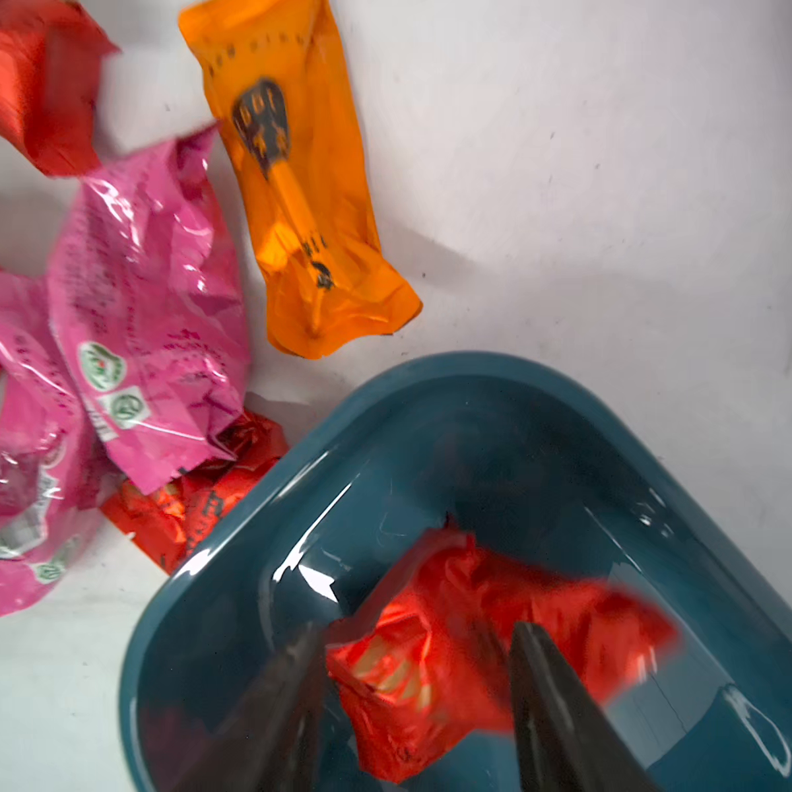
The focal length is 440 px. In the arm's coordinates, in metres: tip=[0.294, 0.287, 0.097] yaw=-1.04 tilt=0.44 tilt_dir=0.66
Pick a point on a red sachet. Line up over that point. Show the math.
Red sachet: pixel (418, 653)
Where the gripper would land: (435, 531)
Error right in the picture ≈ -0.002 m
Error up in the picture ≈ -0.007 m
Picture right, in the arm's axes = (cos(yaw), sin(yaw)) = (cos(-1.04), sin(-1.04)) = (0.506, -0.862)
Picture up, in the arm's axes = (-sin(yaw), cos(yaw)) = (0.862, 0.506)
Move = error right × picture right + error up × picture up = -0.002 × (0.506, -0.862) + (-0.007) × (0.862, 0.506) = (-0.007, -0.002) m
New position = tip + move = (0.294, 0.287) + (-0.007, -0.002) = (0.287, 0.285) m
Distance to move = √((-0.007)² + (-0.002)²) = 0.007 m
Already lined up (within 0.02 m)? 0.007 < 0.02, so yes
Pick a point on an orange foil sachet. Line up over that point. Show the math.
Orange foil sachet: pixel (172, 518)
Where the gripper would land: (435, 531)
Error right in the picture ≈ -0.095 m
Error up in the picture ≈ 0.007 m
Picture right, in the arm's axes = (cos(yaw), sin(yaw)) = (cos(-1.04), sin(-1.04)) = (0.506, -0.862)
Picture up, in the arm's axes = (-sin(yaw), cos(yaw)) = (0.862, 0.506)
Move = error right × picture right + error up × picture up = -0.095 × (0.506, -0.862) + 0.007 × (0.862, 0.506) = (-0.042, 0.085) m
New position = tip + move = (0.294, 0.287) + (-0.042, 0.085) = (0.252, 0.372) m
Distance to move = √((-0.042)² + 0.085²) = 0.095 m
Already lined up (within 0.02 m)? 0.095 ≥ 0.02, so no
